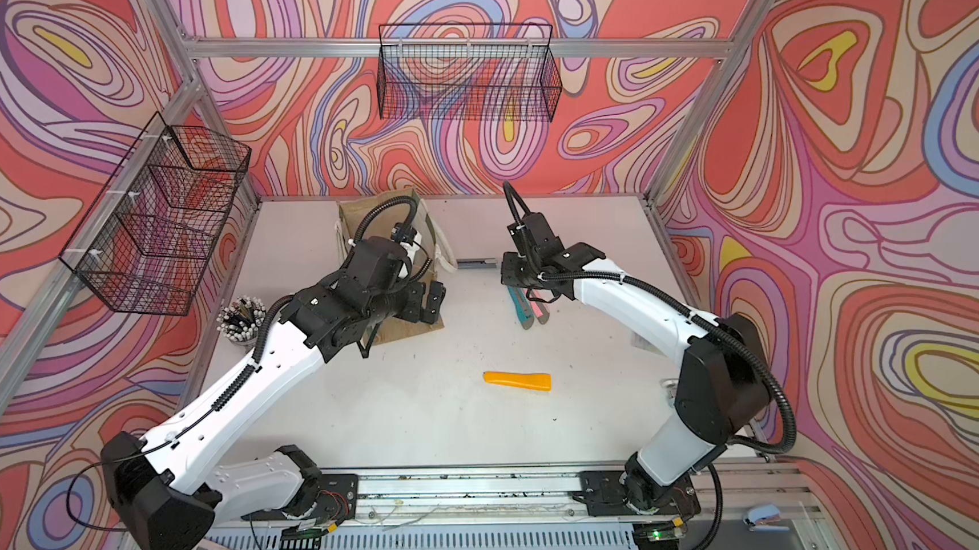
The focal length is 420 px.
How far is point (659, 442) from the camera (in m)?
0.599
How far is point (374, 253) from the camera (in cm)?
52.4
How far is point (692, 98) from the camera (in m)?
1.023
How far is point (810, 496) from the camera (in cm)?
75.4
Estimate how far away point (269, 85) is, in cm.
99.4
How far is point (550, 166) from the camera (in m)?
1.192
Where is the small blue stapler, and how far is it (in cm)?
(768, 516), 71.7 cm
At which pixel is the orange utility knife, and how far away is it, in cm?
(524, 381), 88.1 cm
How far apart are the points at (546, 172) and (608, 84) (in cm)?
29.0
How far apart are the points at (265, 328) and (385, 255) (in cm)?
16.3
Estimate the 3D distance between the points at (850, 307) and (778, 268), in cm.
14.8
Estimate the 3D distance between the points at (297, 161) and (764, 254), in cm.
112.2
